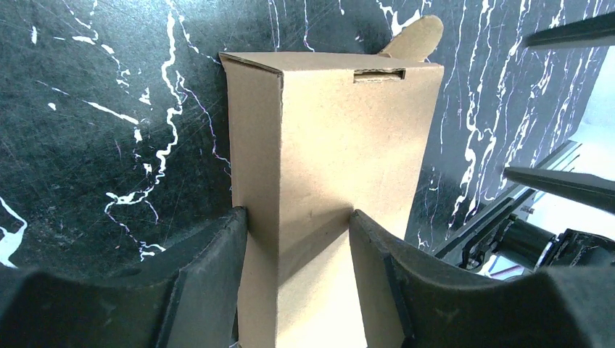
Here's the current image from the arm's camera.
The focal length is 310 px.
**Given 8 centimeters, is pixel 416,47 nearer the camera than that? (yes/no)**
no

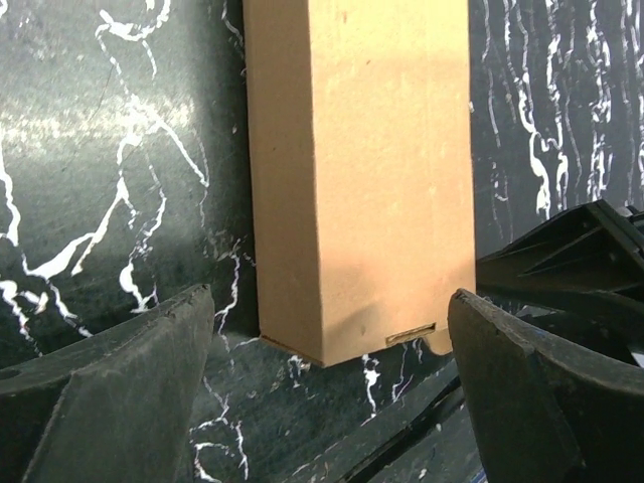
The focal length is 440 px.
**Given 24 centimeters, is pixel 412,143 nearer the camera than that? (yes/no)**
yes

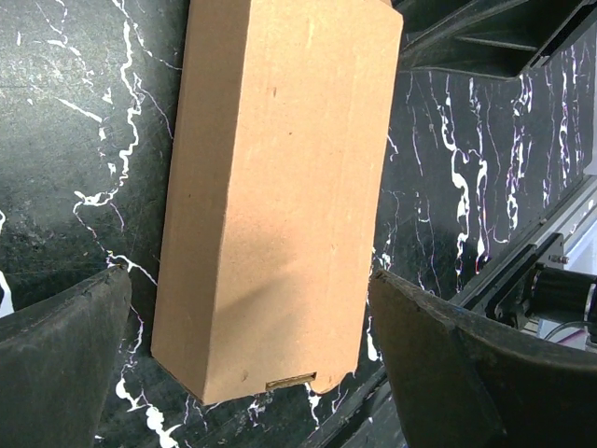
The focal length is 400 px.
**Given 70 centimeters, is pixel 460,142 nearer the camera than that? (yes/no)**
yes

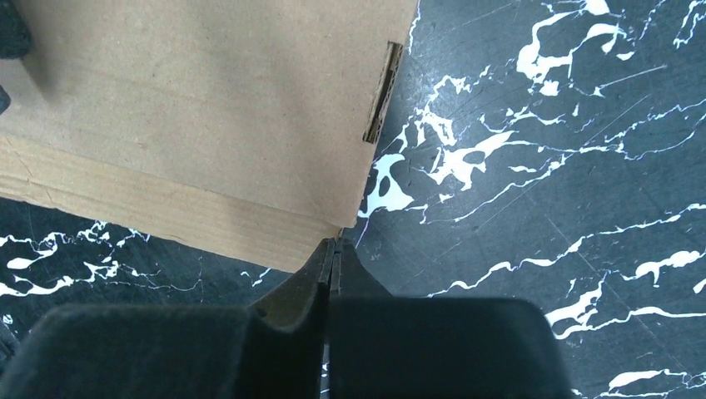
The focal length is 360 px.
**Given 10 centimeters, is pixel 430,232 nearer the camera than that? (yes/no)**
no

